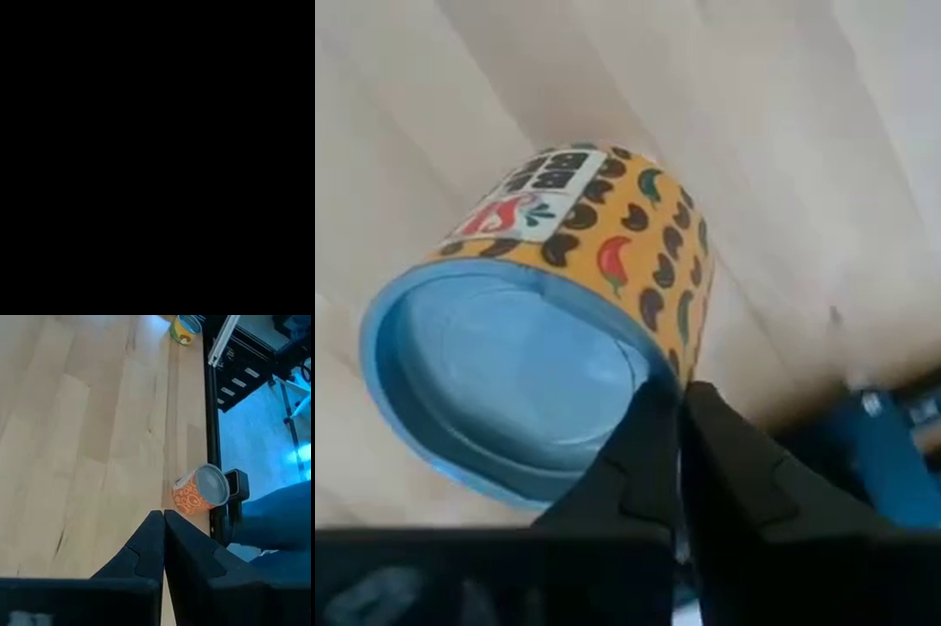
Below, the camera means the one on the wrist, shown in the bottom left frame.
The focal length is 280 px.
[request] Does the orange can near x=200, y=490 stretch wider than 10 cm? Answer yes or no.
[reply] no
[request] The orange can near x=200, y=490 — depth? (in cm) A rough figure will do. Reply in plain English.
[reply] The camera is separated from the orange can near x=200, y=490 by 40 cm.
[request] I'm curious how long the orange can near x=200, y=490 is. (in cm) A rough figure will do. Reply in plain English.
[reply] The longest visible dimension of the orange can near x=200, y=490 is 9 cm.
